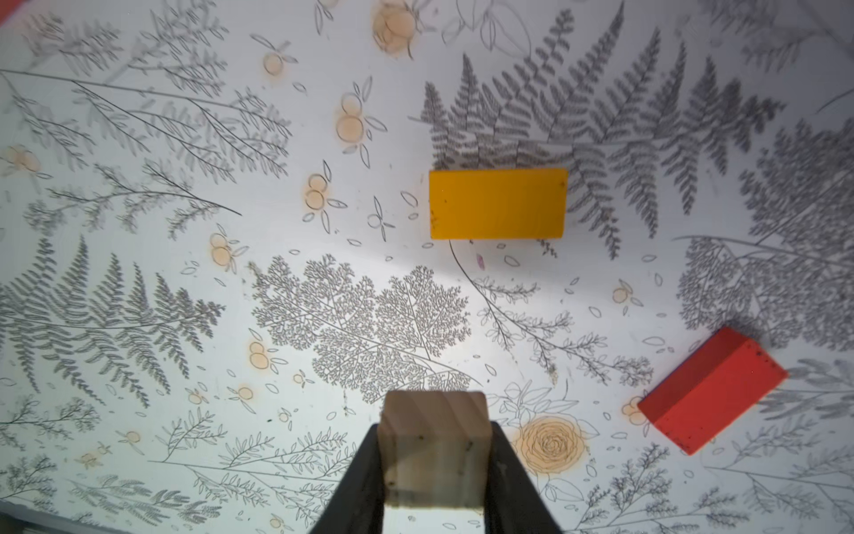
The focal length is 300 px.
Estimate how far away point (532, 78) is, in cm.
13.4
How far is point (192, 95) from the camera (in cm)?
14.3
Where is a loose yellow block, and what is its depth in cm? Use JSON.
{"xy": [496, 203], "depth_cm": 13.4}
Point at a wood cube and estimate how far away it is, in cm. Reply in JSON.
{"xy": [434, 456], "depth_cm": 7.8}
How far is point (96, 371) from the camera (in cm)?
18.3
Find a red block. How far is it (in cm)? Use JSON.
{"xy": [712, 389], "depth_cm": 14.9}
